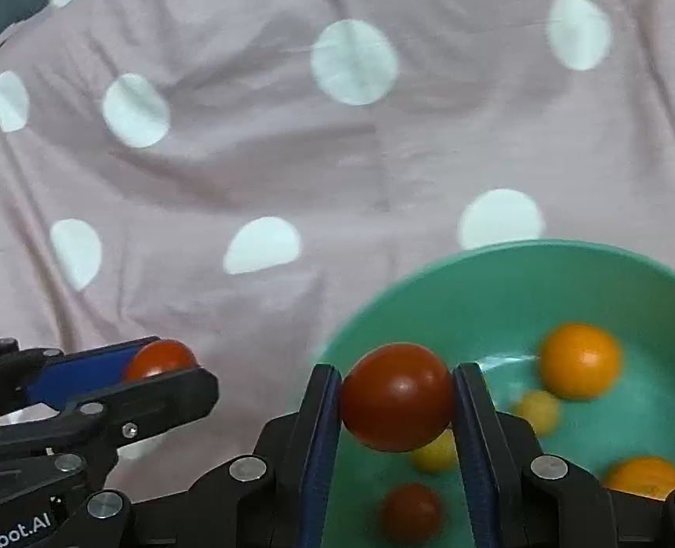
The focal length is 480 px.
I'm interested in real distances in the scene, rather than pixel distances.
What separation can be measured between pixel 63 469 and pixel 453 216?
14.00 inches

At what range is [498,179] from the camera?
383 mm

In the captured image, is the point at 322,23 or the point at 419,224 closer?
the point at 322,23

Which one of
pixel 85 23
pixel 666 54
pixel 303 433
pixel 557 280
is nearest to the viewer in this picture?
pixel 303 433

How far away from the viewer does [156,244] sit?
43.5 cm

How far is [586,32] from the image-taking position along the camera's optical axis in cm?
33.6

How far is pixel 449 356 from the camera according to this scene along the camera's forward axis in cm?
26.9

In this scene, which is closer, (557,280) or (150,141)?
(557,280)

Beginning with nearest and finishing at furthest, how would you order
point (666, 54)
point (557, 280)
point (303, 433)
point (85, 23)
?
point (303, 433), point (557, 280), point (666, 54), point (85, 23)

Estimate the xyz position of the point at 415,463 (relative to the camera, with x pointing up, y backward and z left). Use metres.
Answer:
(-0.102, -0.241, -0.039)

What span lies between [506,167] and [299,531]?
1.203 feet

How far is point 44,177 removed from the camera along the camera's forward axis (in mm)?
428

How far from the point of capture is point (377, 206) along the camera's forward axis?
410mm

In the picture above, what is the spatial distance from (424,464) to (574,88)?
1.066 feet

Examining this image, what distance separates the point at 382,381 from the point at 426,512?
13.3 centimetres

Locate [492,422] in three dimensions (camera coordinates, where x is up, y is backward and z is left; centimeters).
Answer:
(-3.0, -8.9, -3.0)

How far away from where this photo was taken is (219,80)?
0.372 metres

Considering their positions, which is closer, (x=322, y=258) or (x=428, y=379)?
(x=428, y=379)

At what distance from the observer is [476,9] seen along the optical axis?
331 mm

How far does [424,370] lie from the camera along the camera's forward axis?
0.111m

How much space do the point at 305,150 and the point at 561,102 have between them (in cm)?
22.3

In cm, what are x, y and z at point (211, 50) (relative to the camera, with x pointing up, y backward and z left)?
(18.2, -35.9, 10.9)

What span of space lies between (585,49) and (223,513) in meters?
0.424
